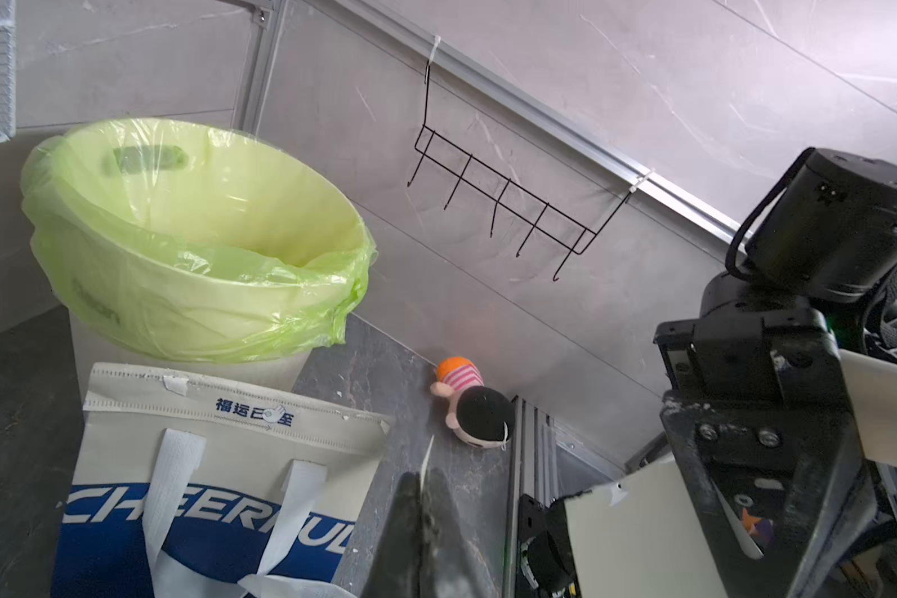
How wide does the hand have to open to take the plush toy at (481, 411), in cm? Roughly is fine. roughly 9 cm
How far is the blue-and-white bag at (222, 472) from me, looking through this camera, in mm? It's roughly 272 mm from the lens.
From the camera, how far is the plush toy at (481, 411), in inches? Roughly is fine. The depth is 25 in.
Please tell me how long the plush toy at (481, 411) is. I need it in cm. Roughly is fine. Roughly 17 cm.
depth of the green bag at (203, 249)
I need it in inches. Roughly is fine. It's about 11 in away.
